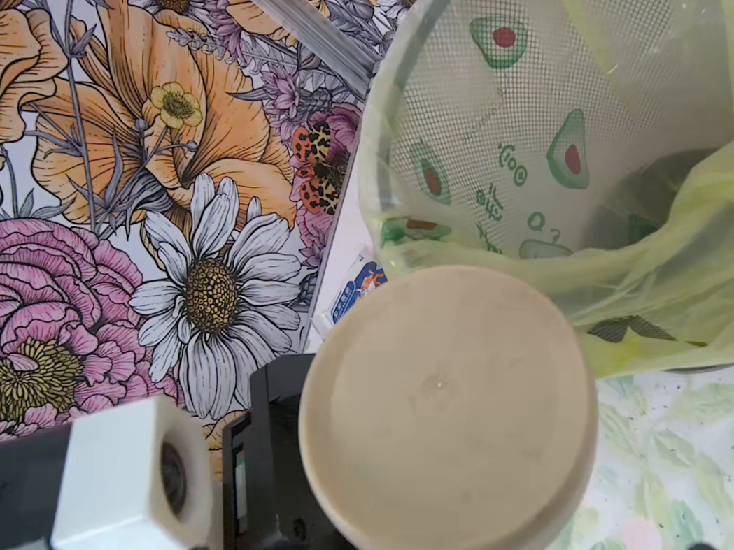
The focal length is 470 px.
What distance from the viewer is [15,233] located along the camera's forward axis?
60.1 cm

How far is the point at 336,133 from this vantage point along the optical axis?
86.7 centimetres

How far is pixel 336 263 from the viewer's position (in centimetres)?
73.8

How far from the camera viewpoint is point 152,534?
117 millimetres

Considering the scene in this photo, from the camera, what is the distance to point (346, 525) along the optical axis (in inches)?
4.37

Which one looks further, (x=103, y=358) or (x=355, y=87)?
(x=355, y=87)

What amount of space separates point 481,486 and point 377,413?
1.28 inches

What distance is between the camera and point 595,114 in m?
0.360

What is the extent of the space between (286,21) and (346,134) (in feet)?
0.606

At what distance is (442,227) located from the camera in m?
0.272

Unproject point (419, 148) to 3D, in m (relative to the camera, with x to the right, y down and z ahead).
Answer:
(0.037, -0.076, 0.307)

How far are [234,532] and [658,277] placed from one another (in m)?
0.175

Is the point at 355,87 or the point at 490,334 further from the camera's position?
the point at 355,87

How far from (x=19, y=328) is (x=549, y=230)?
1.945 feet

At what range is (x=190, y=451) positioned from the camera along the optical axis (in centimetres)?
14.2

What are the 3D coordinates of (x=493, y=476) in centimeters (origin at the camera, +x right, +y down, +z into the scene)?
(3.0, 4.4, 10.4)

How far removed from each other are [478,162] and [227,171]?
1.611 ft

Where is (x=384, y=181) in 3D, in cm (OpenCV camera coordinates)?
(1.3, -5.0, 27.8)

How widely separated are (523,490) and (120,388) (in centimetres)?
67.3

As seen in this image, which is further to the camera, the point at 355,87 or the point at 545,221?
the point at 355,87

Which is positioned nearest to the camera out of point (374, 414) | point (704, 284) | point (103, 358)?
point (374, 414)

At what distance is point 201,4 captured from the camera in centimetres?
72.4

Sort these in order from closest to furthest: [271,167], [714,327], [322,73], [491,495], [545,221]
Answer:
[491,495], [714,327], [545,221], [271,167], [322,73]
